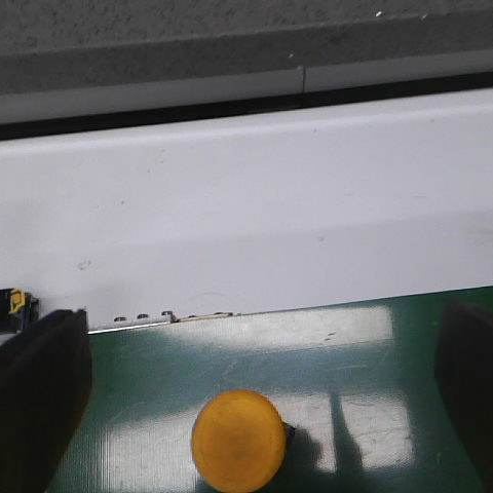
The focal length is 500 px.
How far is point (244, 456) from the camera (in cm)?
17.0
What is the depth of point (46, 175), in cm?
41.0
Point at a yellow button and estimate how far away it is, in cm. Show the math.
Position in the image: (237, 437)
Endpoints: (191, 441), (285, 441)
Size in the image = 285 - 191 = 94 px
True size ≈ 3.2 cm
Distance from the camera = focal length * true size / size in the image = 500 * 3.2 / 94 = 17.0 cm
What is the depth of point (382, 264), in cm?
36.5
